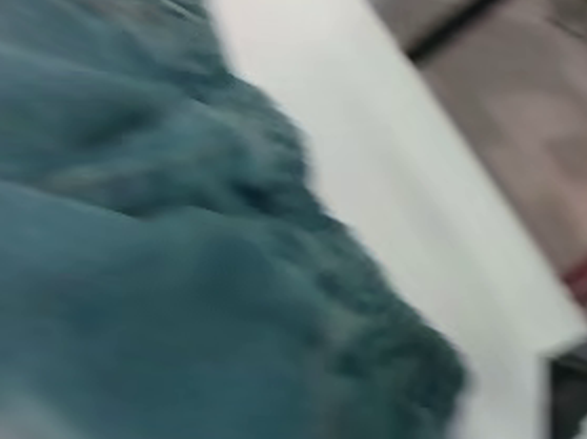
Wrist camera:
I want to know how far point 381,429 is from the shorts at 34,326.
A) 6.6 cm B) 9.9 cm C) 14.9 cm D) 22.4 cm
C
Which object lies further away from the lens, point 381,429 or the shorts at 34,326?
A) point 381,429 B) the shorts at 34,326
A
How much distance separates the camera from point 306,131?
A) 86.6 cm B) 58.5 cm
B
